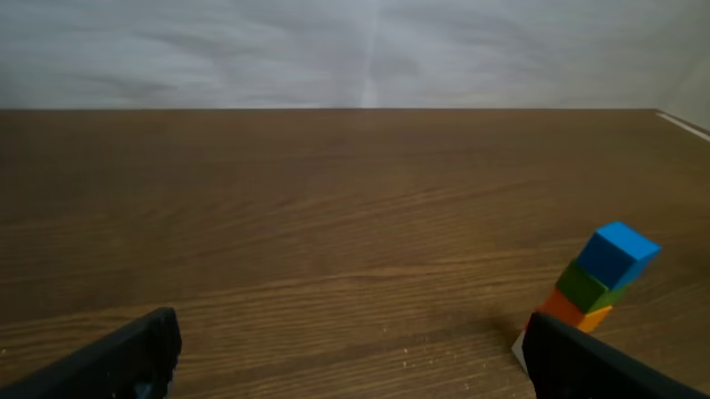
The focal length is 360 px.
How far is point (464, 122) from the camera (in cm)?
67.1
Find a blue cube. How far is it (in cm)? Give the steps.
Location: (617, 254)
Opposite edges: (598, 278), (634, 232)
Size in pixels = sqrt((634 - 598)^2 + (278 - 232)^2) = 58 px
Physical size: about 3.6 cm
Distance = focal length * physical size / size in pixels = 360 * 3.6 / 58 = 22.3 cm
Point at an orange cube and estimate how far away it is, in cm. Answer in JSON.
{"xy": [558, 306], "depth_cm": 25.5}
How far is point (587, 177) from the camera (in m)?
0.552
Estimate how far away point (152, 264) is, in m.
0.318
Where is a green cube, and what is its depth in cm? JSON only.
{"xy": [582, 288], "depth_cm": 23.5}
